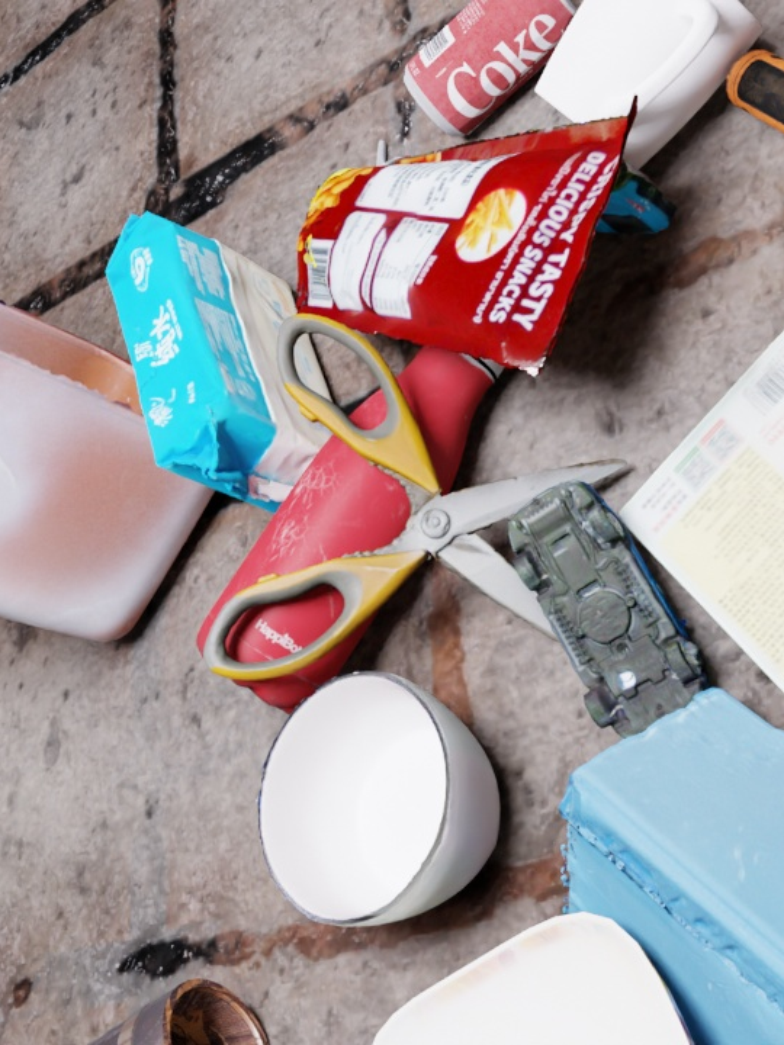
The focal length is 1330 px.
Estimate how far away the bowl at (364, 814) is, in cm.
62.8
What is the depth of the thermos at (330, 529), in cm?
69.6
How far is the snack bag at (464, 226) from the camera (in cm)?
67.0
